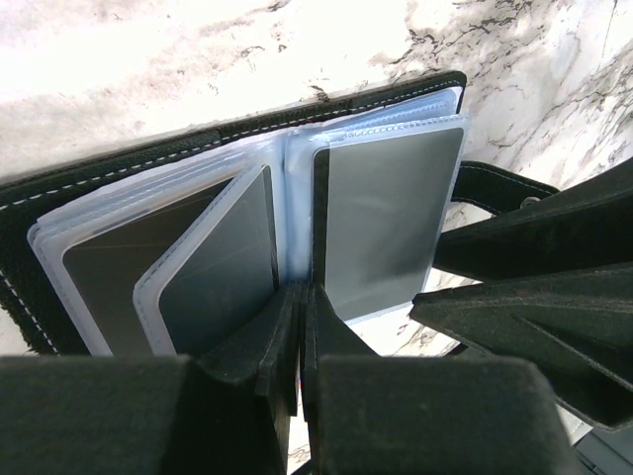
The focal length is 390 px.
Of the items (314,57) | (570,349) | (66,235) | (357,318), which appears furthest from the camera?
(357,318)

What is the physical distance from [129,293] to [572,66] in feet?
0.76

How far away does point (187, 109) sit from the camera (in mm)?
95

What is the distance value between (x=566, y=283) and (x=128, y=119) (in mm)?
133

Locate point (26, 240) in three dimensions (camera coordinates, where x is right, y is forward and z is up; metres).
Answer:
(-0.062, 0.080, 0.000)

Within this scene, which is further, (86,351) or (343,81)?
(343,81)

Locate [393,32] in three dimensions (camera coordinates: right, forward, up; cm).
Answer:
(2.3, 12.0, 6.6)

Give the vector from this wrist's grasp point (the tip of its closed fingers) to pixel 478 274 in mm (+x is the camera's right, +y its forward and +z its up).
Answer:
(77, 23, 4)

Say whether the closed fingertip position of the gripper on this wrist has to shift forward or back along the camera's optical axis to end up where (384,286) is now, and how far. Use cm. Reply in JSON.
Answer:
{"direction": "forward", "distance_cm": 1.9}

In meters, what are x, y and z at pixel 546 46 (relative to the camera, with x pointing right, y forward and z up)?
(0.104, 0.176, 0.090)

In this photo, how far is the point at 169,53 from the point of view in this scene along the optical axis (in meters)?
0.09

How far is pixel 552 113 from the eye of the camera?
214mm

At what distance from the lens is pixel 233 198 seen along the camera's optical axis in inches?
4.02

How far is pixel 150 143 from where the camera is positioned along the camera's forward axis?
0.09m

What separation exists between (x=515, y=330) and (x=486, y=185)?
70 millimetres

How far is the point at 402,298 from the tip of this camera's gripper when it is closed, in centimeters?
5.4

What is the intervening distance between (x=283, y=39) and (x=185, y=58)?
0.03 meters

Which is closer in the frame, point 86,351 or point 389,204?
point 86,351

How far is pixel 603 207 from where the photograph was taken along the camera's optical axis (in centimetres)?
13.6

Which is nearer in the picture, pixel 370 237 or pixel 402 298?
pixel 370 237

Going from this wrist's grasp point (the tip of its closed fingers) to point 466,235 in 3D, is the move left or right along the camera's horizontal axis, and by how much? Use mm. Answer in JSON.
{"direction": "right", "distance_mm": 67}

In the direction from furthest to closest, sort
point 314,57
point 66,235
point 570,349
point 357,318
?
point 357,318 → point 570,349 → point 314,57 → point 66,235

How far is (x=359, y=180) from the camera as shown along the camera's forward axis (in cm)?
12.7

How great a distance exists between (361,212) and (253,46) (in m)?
0.06

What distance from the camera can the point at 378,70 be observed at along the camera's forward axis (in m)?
0.12

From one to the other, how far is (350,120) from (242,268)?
5.7 cm

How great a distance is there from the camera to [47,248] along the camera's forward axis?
7.9 centimetres
